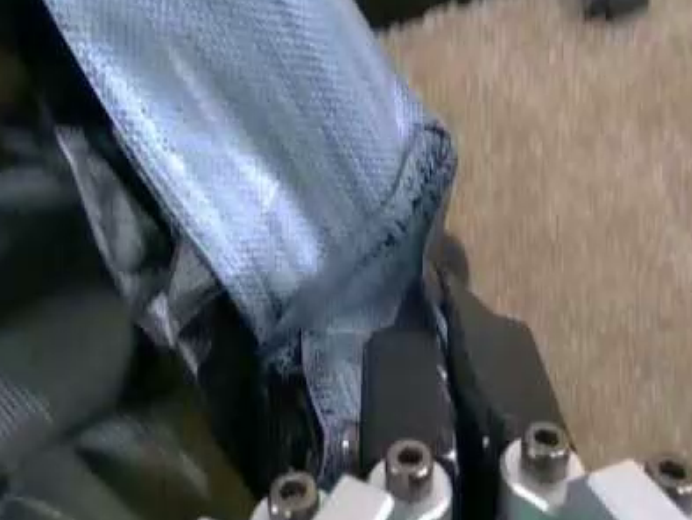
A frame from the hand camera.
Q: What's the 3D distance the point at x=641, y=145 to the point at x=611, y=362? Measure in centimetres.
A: around 13.6cm
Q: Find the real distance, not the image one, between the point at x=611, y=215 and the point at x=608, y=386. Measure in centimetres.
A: around 9.9cm
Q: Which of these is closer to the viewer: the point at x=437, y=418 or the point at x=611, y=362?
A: the point at x=437, y=418
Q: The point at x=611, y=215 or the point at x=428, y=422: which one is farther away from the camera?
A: the point at x=611, y=215
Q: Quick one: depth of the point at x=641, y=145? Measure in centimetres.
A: around 41.7cm
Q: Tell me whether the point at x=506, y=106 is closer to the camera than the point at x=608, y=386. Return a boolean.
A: false
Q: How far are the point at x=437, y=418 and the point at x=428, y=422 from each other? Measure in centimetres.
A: around 0.2cm
